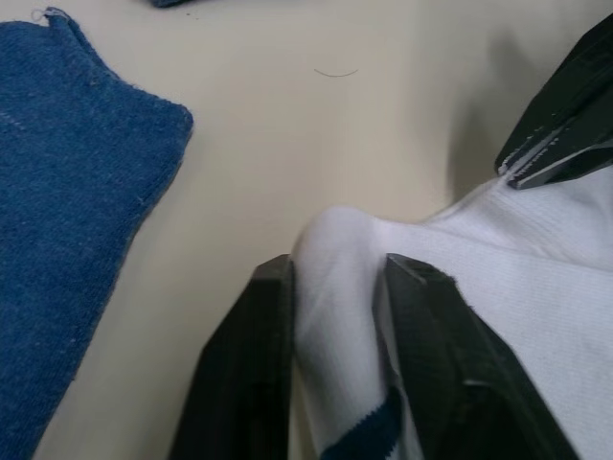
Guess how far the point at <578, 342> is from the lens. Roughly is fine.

Approximately 94 mm.

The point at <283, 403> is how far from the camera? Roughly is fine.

Maybe 64 mm.

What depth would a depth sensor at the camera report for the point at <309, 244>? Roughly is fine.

About 99 mm from the camera.

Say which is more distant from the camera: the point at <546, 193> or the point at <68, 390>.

The point at <546, 193> is the more distant one.

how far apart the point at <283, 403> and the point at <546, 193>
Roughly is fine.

99 mm

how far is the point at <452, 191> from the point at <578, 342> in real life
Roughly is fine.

Roughly 56 mm in a straight line.

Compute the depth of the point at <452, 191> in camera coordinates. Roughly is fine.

I'd say 127 mm.

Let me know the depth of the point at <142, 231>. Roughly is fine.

It's 116 mm away.

